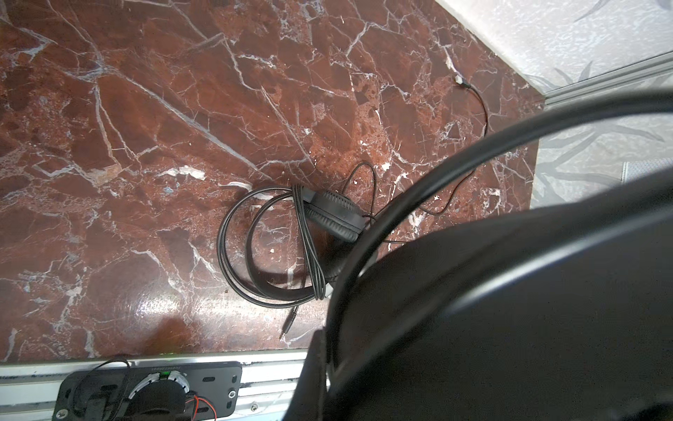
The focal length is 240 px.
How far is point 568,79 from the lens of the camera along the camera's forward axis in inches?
27.92

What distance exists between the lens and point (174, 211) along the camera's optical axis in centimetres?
32.2

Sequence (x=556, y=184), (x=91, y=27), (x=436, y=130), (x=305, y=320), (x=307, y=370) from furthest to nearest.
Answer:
(x=556, y=184)
(x=436, y=130)
(x=305, y=320)
(x=91, y=27)
(x=307, y=370)

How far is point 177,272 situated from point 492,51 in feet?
2.757

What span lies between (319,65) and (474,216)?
0.503 meters

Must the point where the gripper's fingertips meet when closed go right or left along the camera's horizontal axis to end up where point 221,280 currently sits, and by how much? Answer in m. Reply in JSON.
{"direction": "left", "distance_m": 0.169}

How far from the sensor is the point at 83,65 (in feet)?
0.909

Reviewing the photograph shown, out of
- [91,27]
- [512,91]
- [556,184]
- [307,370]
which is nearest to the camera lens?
[307,370]

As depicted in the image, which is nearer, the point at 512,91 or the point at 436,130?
the point at 436,130

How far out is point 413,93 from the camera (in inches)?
19.83

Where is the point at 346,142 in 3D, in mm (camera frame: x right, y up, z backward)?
(21, 115, -436)

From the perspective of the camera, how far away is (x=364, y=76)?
0.448 metres

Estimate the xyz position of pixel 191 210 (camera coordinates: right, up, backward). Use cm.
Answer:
(-20.1, -0.1, -33.1)

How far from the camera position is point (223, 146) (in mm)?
346

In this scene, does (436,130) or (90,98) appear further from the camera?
(436,130)

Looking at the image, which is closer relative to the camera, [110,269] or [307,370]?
[307,370]

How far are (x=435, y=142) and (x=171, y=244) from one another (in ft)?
1.751

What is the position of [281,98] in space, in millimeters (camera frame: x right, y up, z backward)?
(-86, 167, -381)

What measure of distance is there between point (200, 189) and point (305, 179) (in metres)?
0.158

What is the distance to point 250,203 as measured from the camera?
365 mm

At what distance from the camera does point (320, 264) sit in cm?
37.2

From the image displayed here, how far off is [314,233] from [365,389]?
0.343m

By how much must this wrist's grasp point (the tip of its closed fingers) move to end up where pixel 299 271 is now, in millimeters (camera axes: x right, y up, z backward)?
(-60, -47, -311)

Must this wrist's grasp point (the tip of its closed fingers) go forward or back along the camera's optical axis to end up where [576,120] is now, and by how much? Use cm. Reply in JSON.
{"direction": "back", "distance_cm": 3.2}

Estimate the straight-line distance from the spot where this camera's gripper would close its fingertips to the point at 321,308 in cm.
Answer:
35.0

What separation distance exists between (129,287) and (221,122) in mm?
238

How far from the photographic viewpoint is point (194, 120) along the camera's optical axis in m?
0.328
